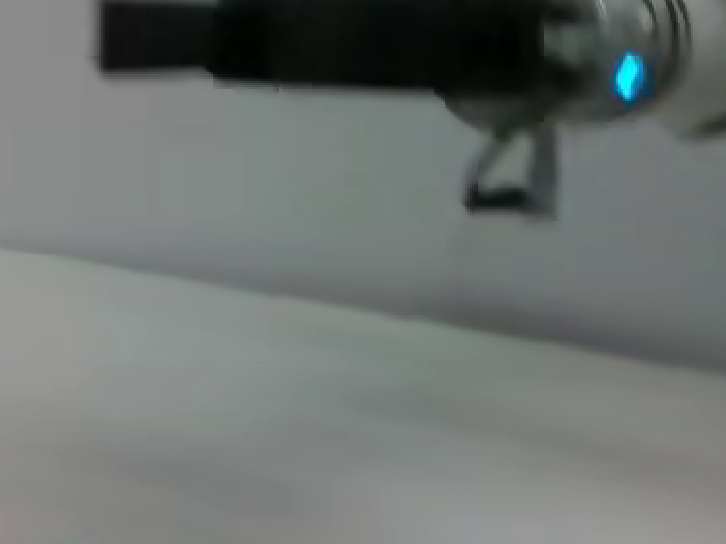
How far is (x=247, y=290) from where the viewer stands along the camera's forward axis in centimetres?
82.4

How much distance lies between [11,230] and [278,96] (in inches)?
7.98

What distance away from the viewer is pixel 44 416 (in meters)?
0.559

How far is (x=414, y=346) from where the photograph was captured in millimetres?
759

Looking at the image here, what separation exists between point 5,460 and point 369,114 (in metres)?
0.370

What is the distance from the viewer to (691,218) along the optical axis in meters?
0.790

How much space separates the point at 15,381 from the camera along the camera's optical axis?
1.959ft

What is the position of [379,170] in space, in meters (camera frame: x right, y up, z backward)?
(0.011, 0.065, -0.802)

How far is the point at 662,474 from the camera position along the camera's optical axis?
611mm

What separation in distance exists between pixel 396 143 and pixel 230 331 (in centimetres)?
16.7

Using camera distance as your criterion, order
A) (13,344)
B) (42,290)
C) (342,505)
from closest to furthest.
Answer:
(342,505) → (13,344) → (42,290)

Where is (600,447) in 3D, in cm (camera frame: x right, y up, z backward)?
(11.6, -8.6, -63.7)

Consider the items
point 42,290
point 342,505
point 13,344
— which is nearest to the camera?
point 342,505

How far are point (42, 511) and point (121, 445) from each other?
0.246 ft

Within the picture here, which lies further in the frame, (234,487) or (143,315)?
(143,315)

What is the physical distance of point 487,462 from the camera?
0.590 m

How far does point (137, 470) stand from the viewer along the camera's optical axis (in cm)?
52.0

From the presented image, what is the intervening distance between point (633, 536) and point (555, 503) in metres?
0.036

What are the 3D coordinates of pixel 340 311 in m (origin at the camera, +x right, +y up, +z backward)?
(-0.015, -0.025, -0.808)

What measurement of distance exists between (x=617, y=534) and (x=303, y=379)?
19.6 cm

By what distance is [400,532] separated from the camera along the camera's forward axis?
502mm
